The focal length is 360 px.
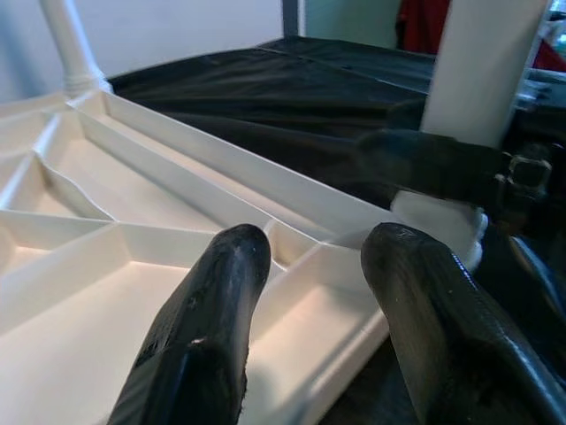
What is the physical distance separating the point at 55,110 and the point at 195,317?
0.420m

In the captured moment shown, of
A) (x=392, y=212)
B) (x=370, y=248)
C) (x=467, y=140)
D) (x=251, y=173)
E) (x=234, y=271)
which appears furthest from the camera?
(x=251, y=173)

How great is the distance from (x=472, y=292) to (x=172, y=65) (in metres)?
0.733

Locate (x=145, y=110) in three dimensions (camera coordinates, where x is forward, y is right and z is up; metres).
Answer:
(0.365, -0.145, 0.106)

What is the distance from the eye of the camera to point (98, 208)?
9.33 inches

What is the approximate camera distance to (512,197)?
0.137 metres

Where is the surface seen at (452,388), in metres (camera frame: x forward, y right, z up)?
(0.061, 0.028, -0.030)

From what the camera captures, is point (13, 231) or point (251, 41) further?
point (251, 41)

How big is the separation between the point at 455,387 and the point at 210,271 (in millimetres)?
49

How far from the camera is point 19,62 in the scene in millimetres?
475

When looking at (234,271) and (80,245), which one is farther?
(80,245)

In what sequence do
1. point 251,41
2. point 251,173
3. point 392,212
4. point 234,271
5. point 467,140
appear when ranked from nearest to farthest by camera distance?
1. point 234,271
2. point 467,140
3. point 392,212
4. point 251,173
5. point 251,41

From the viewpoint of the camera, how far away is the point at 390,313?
3.33 inches

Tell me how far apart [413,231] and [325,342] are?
0.351 ft

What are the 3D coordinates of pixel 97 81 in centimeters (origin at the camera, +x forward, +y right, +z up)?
(41.1, -22.0, 15.4)

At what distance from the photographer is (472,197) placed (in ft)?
0.472

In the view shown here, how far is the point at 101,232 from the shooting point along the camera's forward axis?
0.668ft

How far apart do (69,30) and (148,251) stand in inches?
12.37

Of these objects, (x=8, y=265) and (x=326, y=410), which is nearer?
(x=326, y=410)

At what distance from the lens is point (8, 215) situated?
0.221m

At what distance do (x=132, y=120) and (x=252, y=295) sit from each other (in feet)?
1.212

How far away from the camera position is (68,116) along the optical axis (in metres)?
0.369

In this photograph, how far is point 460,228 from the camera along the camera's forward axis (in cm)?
16.5
